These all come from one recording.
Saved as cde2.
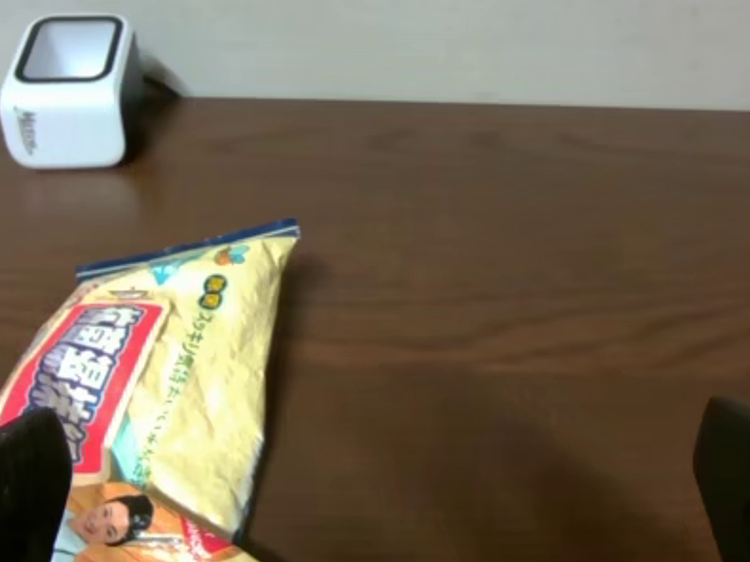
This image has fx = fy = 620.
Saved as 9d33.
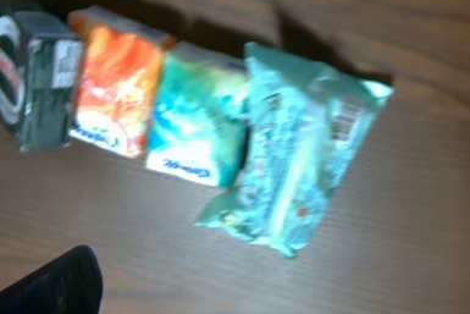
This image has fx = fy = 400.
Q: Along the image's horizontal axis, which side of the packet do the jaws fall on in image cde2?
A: right
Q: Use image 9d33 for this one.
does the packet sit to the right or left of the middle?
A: right
